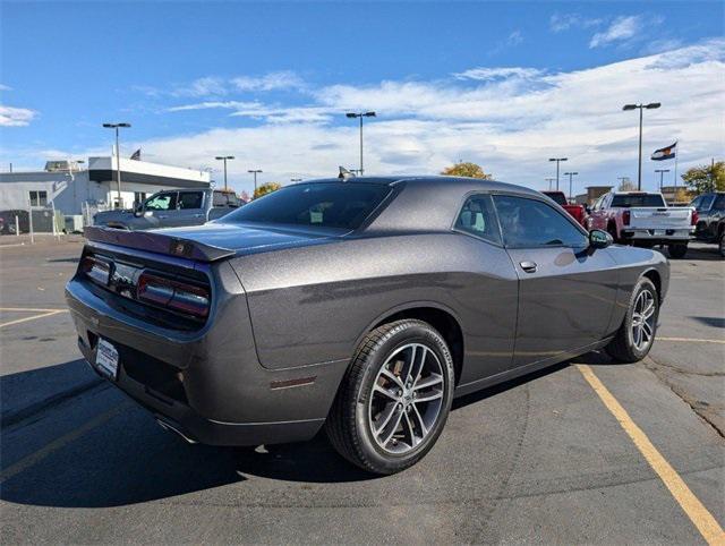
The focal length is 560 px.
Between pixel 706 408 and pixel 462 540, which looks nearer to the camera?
pixel 462 540

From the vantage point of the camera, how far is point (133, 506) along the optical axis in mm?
2629

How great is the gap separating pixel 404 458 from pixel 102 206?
48870 millimetres

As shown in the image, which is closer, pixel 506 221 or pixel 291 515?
pixel 291 515

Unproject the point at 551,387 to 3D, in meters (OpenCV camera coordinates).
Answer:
(1.45, 0.89, 4.30)

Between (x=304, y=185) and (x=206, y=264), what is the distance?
5.80ft

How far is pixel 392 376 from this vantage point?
2873 mm

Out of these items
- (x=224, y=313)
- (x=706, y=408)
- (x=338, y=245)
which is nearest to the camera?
(x=224, y=313)

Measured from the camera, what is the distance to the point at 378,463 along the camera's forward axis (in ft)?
9.27

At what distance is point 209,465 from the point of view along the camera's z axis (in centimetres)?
306

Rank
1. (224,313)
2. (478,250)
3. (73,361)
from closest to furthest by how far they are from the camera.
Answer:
(224,313) < (478,250) < (73,361)

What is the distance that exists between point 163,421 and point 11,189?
58.3 metres

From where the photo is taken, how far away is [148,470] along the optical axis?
2.97 metres

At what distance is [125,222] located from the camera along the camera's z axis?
14.2 metres

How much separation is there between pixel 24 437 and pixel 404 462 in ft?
7.65

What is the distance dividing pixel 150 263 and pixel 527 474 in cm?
223

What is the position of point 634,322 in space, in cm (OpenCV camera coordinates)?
(239, 43, 489)

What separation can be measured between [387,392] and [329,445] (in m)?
0.73

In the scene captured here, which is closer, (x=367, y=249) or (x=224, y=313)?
(x=224, y=313)

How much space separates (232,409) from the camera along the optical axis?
2.38 meters

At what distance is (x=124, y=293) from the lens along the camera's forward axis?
2.92 m

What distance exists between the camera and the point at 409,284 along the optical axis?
285 cm

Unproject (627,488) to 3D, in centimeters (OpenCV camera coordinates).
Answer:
(134, 109, 283)
